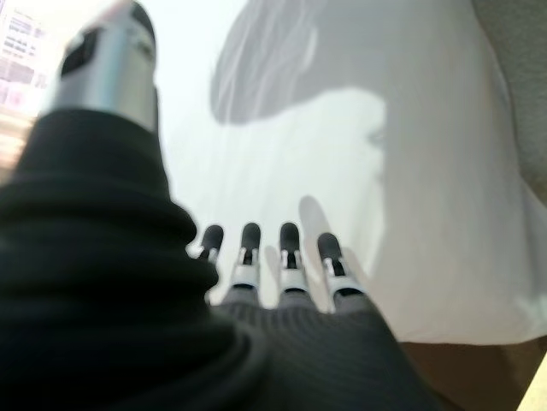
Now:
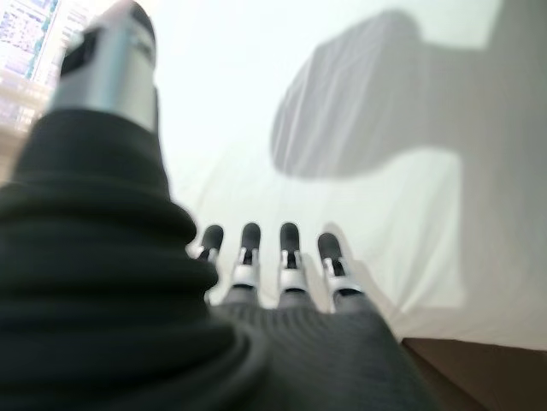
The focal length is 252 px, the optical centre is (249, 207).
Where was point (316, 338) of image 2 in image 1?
on the gripper
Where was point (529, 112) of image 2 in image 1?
[425, 87]
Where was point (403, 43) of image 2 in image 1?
[305, 28]
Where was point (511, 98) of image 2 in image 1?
[407, 74]
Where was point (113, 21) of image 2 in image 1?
on the gripper
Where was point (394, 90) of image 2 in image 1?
[299, 77]
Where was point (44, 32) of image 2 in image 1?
out of view
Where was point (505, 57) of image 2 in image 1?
[399, 33]
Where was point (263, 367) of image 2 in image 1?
on the gripper
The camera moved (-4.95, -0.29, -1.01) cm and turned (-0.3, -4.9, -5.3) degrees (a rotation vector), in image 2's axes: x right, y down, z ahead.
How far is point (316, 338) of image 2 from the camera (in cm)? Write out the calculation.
In image 1: it moves with the camera, so can't triangulate
Estimated depth ≈ 6.7 cm
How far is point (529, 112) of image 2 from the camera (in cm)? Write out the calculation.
In image 1: (425, 87)
Lens distortion: too large to triangulate
Estimated depth ≈ 15.0 cm
